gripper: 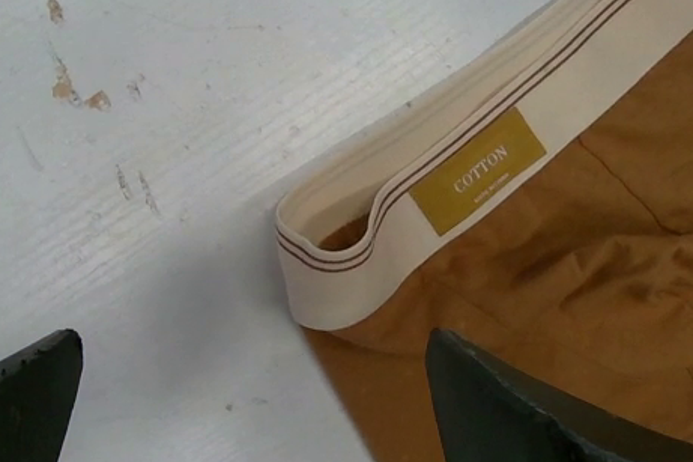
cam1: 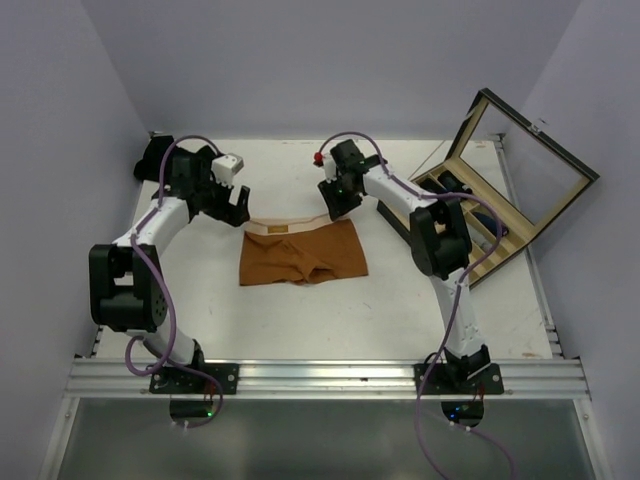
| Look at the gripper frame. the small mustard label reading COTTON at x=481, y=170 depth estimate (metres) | 0.239 |
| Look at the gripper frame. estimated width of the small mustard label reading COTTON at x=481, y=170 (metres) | 0.023 |
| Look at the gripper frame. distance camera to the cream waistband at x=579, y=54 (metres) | 0.244 |
